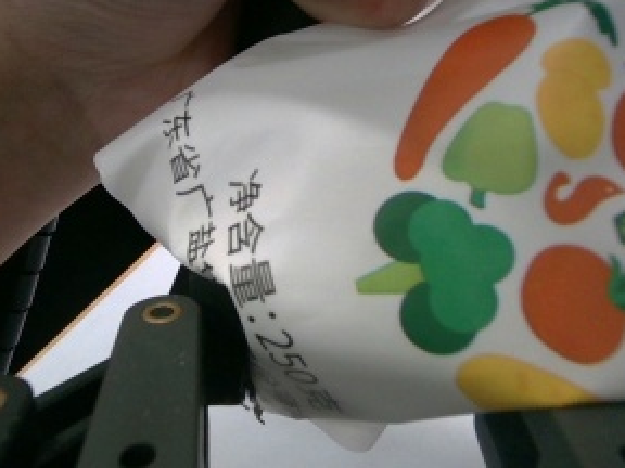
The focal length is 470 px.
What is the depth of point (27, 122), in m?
0.116
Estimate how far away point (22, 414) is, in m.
0.062
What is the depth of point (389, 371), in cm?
6.6
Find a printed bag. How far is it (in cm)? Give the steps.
Pixel: (472, 217)
Opposite edges: (413, 28), (476, 411)
Size in the image = √((476 - 413)² + (411 - 28)²) = 388 px
Physical size ≈ 5.6 cm
Distance = focal length · physical size / size in the image = 470 · 5.6 / 388 = 6.8 cm
